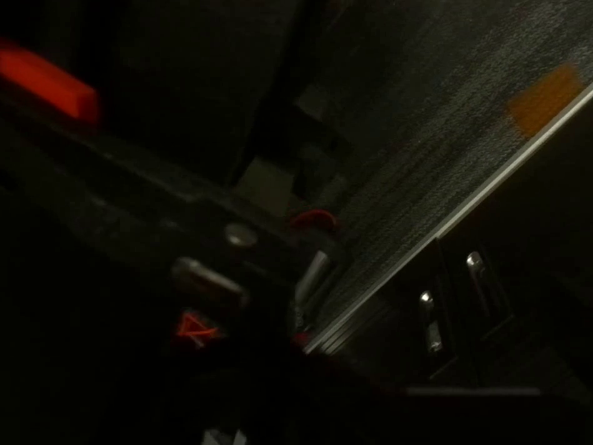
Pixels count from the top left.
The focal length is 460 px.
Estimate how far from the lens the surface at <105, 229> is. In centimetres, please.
10.8
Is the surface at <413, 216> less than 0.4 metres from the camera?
no
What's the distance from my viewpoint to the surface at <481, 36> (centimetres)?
86.2
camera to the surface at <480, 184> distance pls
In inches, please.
34.0
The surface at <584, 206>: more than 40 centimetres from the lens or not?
yes
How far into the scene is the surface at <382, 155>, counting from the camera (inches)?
39.3
